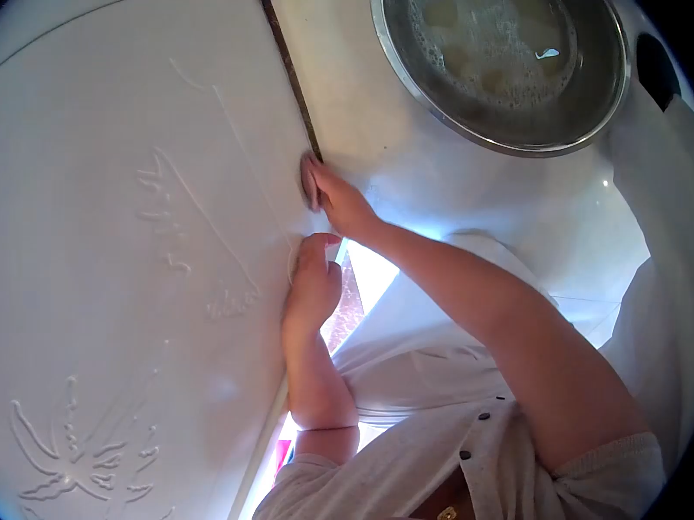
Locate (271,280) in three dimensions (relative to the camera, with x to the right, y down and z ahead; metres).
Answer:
(-0.088, 0.024, 0.302)

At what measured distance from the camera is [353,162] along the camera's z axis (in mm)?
401

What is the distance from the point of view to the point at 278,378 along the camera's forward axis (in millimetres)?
332

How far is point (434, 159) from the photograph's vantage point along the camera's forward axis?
367 mm

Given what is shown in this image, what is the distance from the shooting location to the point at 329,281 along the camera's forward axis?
0.316m

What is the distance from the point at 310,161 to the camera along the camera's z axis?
380mm

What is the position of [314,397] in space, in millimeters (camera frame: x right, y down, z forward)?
(-39, 180, 315)

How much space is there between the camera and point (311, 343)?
310 millimetres

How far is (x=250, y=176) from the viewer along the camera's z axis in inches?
9.63

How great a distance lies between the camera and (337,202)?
0.360 meters

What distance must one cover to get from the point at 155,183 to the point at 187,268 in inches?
2.82

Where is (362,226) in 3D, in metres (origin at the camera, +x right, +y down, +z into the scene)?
(0.021, -0.044, 0.352)

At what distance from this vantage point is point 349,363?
39.4 cm
